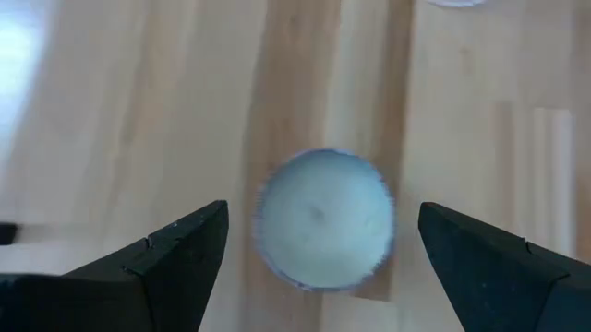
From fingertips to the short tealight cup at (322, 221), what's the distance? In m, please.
About 0.023 m from the short tealight cup at (322, 221).
